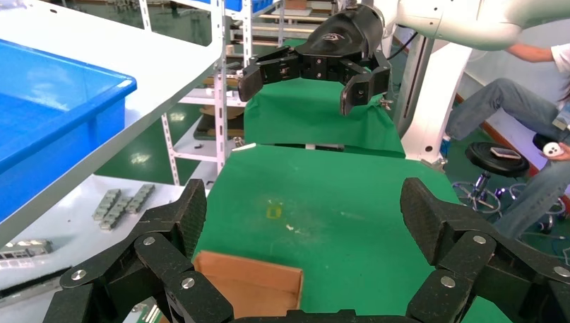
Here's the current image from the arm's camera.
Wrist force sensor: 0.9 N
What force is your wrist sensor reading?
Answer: My wrist force sensor reads 0.9 N.
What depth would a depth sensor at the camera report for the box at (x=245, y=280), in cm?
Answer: It's 53.7 cm away.
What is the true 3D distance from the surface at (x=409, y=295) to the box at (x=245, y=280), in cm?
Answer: Somewhere around 29.1 cm.
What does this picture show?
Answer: It shows a workshop-like space with a green work surface, a robot arm with a black gripper, white shelving holding a blue bin, and a seated person on the right.
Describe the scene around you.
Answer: A green work surface lies ahead, with an open brown cardboard box at its near edge and the black fingers of my gripper on either side. Above the far side of the surface hangs another black gripper on a white robot arm. To the left are white shelves with a bright blue bin, and to the right a person in jeans is seated near a black stool.
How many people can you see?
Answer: I can see one person, partly in view.
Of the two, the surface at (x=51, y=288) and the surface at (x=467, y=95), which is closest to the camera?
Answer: The surface at (x=51, y=288).
